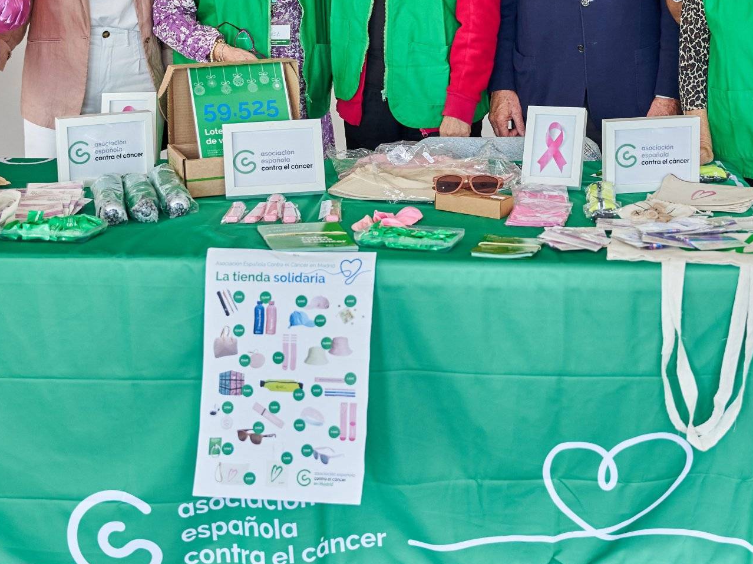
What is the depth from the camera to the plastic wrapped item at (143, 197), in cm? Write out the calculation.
Edges: (137, 172), (145, 222)
Physical span across the view: about 10.3 cm
Span in pixels = sqrt((145 - 137)^2 + (222 - 172)^2) = 51 px
Focal length: about 1130 px
Depth = focal length * physical span / span in pixels = 1130 * 10.3 / 51 = 228.2 cm
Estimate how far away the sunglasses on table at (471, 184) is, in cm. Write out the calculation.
Edges: (433, 183), (501, 185)
Physical span across the view: about 14.4 cm
Span in pixels = sqrt((501 - 433)^2 + (185 - 183)^2) = 68 px
Depth = focal length * physical span / span in pixels = 1130 * 14.4 / 68 = 239.3 cm
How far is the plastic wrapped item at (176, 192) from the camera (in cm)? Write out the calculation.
Edges: (159, 163), (185, 214)
Physical span across the view: about 11.8 cm
Span in pixels = sqrt((185 - 159)^2 + (214 - 163)^2) = 57 px
Depth = focal length * physical span / span in pixels = 1130 * 11.8 / 57 = 233.9 cm
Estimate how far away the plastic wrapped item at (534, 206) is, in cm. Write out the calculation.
Edges: (514, 204), (571, 207)
Physical span across the view: about 12.1 cm
Span in pixels = sqrt((571 - 514)^2 + (207 - 204)^2) = 57 px
Depth = focal length * physical span / span in pixels = 1130 * 12.1 / 57 = 239.9 cm
